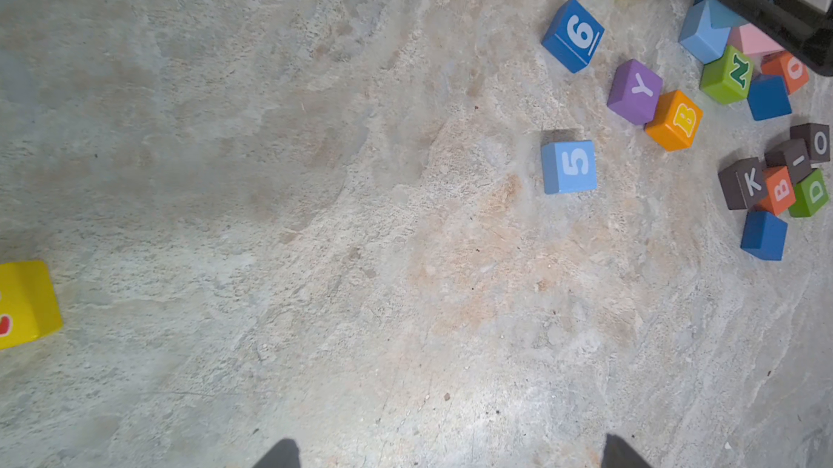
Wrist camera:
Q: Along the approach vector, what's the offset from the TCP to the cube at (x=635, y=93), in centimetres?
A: 21.6 cm
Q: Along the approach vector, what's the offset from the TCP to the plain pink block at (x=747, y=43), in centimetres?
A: 27.5 cm
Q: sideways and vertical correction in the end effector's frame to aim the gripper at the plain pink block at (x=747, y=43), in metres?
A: 0.227 m right and 0.060 m up
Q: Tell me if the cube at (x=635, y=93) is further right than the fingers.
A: yes
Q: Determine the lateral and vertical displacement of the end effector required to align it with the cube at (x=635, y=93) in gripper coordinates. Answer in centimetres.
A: 12.0 cm right and 3.6 cm up
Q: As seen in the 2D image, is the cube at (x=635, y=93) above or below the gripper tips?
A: above
